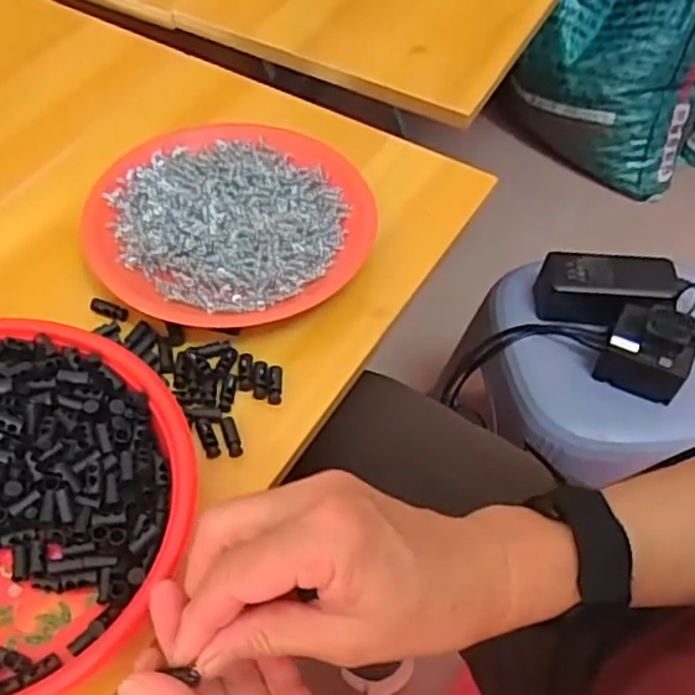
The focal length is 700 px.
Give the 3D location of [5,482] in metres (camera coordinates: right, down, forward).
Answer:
(-0.183, 0.073, 0.357)

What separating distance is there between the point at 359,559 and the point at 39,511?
206mm

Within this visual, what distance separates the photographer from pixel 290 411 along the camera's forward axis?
43.1 cm

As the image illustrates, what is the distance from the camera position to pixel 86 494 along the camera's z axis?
0.36 meters

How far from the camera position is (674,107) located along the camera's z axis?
1.32m

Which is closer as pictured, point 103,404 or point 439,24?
point 103,404

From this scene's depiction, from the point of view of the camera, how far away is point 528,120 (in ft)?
4.43

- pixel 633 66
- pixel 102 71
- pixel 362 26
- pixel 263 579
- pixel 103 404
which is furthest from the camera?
pixel 633 66

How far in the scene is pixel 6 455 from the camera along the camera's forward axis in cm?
35.8

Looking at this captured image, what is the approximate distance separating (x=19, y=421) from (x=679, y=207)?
1.45 meters

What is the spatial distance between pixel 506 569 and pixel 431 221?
0.33 meters

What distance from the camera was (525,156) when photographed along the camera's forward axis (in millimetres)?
1384

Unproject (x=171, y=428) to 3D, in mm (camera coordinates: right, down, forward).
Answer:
(-101, 48, 392)

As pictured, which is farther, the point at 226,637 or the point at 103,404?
the point at 103,404

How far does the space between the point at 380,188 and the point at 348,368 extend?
6.87 inches

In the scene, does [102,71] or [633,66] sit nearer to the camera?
[102,71]

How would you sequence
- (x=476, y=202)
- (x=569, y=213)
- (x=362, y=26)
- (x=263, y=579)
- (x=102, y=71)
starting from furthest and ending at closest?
1. (x=569, y=213)
2. (x=362, y=26)
3. (x=102, y=71)
4. (x=476, y=202)
5. (x=263, y=579)

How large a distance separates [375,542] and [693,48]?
1.28 m

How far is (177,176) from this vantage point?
517mm

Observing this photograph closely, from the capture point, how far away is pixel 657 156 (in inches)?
53.36

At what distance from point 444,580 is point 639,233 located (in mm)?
1484

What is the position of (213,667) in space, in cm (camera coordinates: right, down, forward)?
(-5.2, 12.3, 25.0)

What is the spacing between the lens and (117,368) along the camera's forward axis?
41.0 cm
